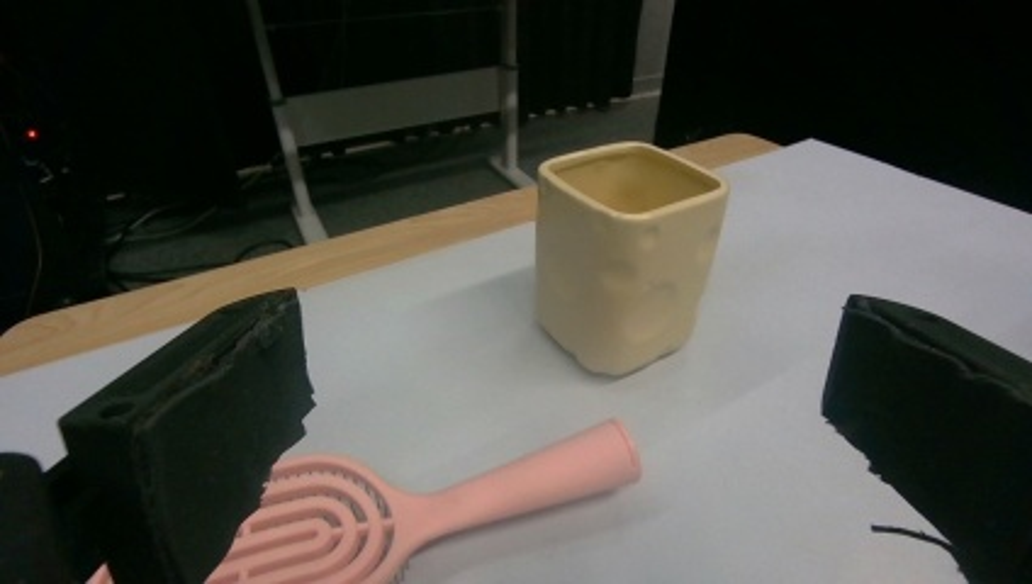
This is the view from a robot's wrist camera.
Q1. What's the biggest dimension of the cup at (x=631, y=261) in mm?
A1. about 138 mm

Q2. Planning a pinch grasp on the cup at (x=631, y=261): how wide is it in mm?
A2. about 98 mm

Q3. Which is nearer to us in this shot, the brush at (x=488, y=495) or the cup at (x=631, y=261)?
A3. the brush

